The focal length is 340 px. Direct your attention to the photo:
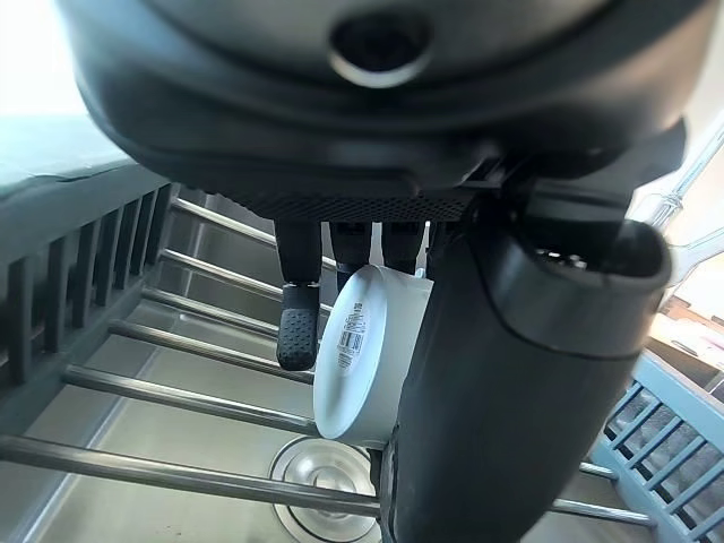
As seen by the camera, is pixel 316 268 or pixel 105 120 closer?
pixel 105 120

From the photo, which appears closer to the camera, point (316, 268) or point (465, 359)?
point (465, 359)

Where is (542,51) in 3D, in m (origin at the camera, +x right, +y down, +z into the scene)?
(0.021, -0.030, 0.044)

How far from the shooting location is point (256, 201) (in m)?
0.083

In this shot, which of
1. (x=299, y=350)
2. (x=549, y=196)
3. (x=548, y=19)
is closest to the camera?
(x=548, y=19)

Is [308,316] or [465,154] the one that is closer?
[465,154]

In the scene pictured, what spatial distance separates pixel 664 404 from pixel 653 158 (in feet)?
0.818

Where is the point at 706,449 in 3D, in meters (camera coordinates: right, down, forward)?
(0.199, 0.100, 0.204)

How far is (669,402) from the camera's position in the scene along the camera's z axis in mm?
230

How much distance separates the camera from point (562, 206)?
2.51 inches

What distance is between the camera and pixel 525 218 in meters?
0.065

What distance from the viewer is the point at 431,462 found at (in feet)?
0.266

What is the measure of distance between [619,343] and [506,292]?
23 mm

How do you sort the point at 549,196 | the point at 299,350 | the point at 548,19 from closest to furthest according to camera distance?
the point at 548,19 < the point at 549,196 < the point at 299,350

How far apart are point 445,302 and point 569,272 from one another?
0.081 ft

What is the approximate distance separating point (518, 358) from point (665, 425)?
0.802 ft

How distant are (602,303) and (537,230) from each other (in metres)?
0.018

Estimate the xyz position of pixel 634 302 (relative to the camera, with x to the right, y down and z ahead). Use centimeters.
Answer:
(4.4, 0.3, 5.9)

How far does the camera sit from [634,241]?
0.068 metres

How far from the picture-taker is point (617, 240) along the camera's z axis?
67 millimetres

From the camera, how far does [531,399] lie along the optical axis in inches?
2.66

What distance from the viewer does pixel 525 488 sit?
0.077 m
